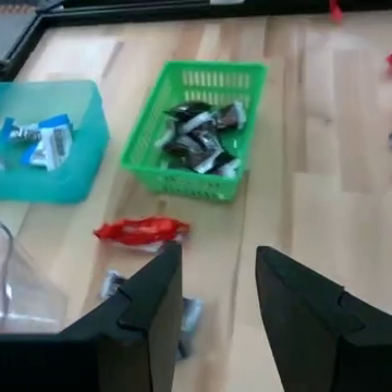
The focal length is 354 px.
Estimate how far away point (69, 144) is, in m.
0.39
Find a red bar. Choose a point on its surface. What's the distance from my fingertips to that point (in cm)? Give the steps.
Where the fingertips would meet: at (221, 261), depth ≈ 11.0 cm
Red bar: at (142, 230), depth ≈ 32.2 cm
Forward = object depth - fingertip depth = 32.2 - 11.0 = 21.2 cm
Right of the fingertips ≈ -5.2 cm
Down from the fingertips ≈ 0.9 cm
Total distance = √(forward² + right² + down²) = √(21.2² + (-5.2)² + 0.9²) = 21.8 cm
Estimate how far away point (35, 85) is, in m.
0.40
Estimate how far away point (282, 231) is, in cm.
31.9
